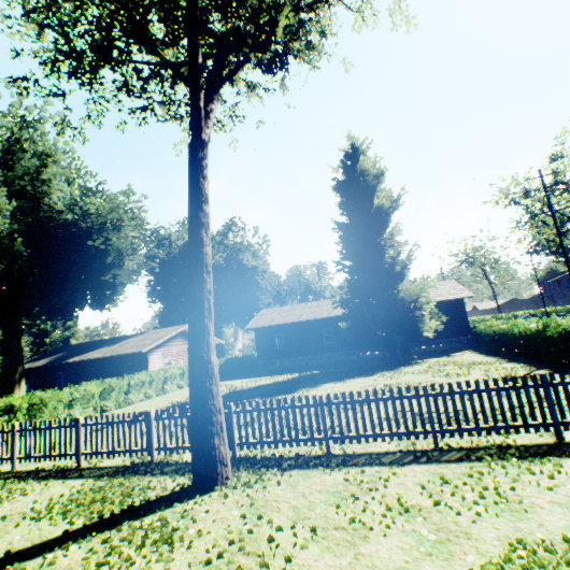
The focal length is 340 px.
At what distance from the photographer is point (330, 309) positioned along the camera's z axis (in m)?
35.3

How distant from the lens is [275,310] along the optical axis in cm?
3971

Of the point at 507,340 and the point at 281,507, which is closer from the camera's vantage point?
the point at 281,507

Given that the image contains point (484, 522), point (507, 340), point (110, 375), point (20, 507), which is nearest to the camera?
point (484, 522)

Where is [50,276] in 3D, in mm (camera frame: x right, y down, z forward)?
(-18733, -692, 27379)

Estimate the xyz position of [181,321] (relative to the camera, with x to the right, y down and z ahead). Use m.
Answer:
(-16.29, 5.55, 54.32)

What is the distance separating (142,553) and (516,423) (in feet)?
25.5

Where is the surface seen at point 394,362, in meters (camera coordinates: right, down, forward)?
(8.60, 6.09, 27.48)

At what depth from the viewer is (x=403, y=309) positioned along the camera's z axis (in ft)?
91.2

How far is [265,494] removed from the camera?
22.4 ft

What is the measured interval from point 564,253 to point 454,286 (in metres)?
11.7

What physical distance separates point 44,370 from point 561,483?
44.7 m

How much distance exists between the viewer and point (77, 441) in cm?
1058

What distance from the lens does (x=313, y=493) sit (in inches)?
262

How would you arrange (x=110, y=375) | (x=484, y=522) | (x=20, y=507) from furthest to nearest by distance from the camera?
1. (x=110, y=375)
2. (x=20, y=507)
3. (x=484, y=522)

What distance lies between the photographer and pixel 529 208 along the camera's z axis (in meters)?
44.3

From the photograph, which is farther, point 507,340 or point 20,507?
point 507,340

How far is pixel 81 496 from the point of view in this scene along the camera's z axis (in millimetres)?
7888

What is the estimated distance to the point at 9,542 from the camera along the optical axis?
6.31 meters

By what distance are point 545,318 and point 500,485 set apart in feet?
54.0

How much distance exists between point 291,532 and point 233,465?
3637 millimetres

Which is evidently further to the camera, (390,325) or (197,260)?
(390,325)

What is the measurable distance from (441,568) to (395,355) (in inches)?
1017
